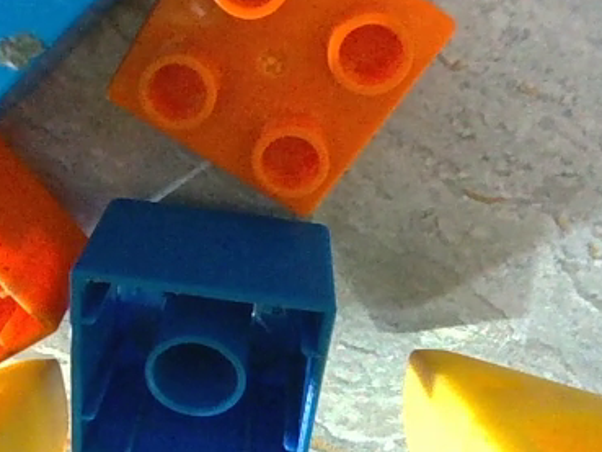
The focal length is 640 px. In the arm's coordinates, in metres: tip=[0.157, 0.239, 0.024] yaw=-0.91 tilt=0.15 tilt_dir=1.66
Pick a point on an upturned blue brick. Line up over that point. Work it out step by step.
Upturned blue brick: at (203, 350)
Spot straight below the gripper: (236, 387)
Error right in the picture ~ -0.005 m
Error up in the picture ~ 0.009 m
Picture right, in the arm's axes = (cos(yaw), sin(yaw)) = (cos(-0.91), sin(-0.91)) = (0.614, -0.790)
Picture up, in the arm's axes = (-sin(yaw), cos(yaw)) = (0.790, 0.614)
Move = error right * picture right + error up * picture up = -0.005 * (0.614, -0.790) + 0.009 * (0.790, 0.614) = (0.004, 0.009) m
Goal = tip + move = (0.157, 0.239) + (0.004, 0.009) = (0.161, 0.248) m
Distance to move = sqrt(0.004**2 + 0.009**2) = 0.010 m
Lined up before the move (within 0.02 m)? 0.010 < 0.02, so yes
